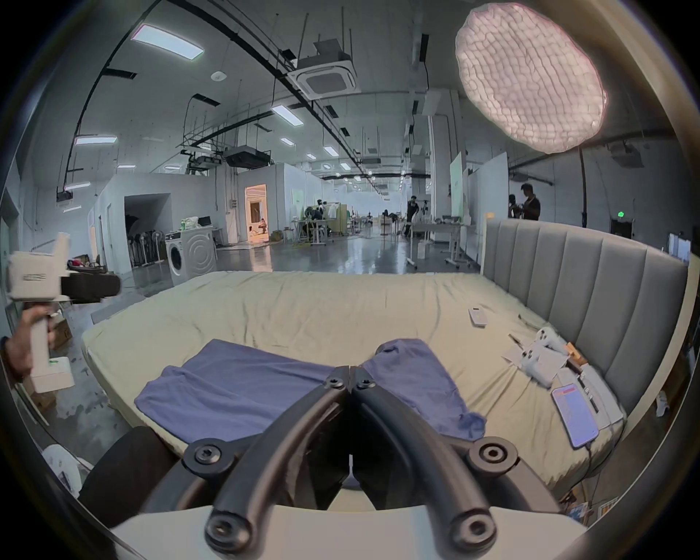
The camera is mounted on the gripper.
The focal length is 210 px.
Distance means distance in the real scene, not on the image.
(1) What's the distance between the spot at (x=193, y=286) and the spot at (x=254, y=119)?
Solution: roughly 5330 millimeters
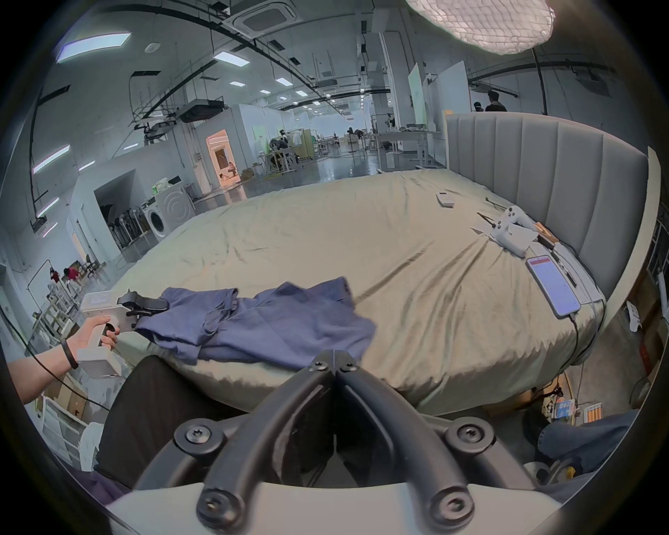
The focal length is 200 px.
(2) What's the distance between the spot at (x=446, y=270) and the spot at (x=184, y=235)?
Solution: roughly 1265 millimeters
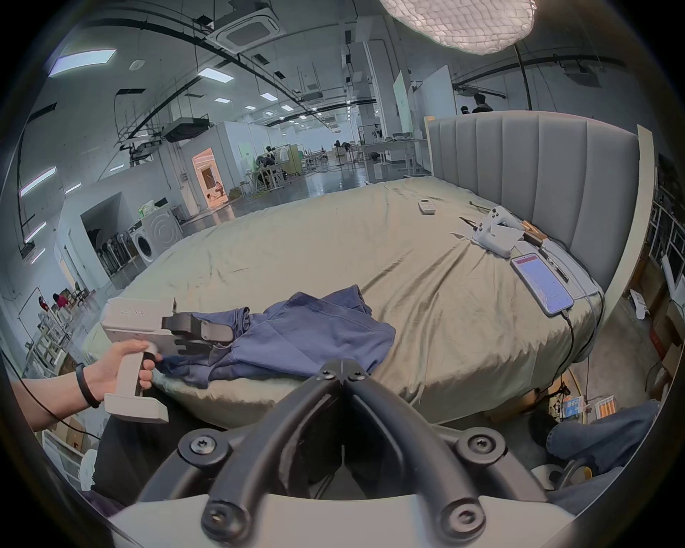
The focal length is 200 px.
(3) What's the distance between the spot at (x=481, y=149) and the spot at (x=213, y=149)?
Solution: roughly 7948 millimeters
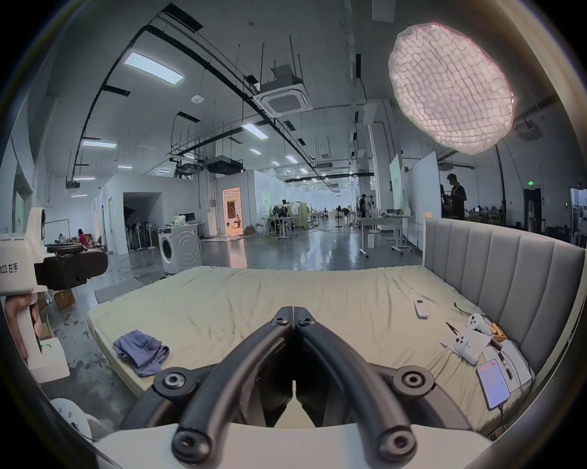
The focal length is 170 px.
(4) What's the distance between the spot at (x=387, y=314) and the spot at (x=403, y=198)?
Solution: roughly 3609 millimeters
